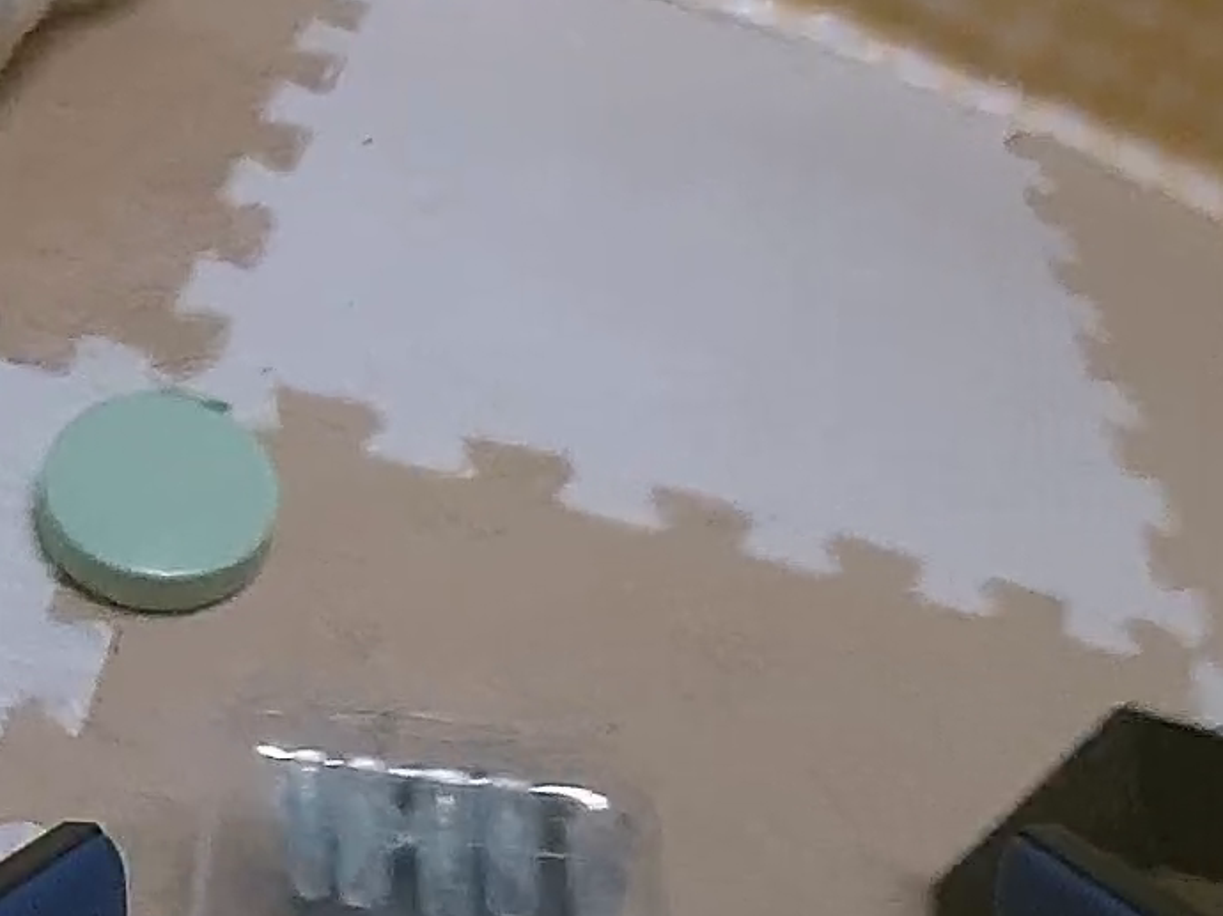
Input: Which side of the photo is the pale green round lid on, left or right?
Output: left
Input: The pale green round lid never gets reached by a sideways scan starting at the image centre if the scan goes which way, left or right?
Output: right
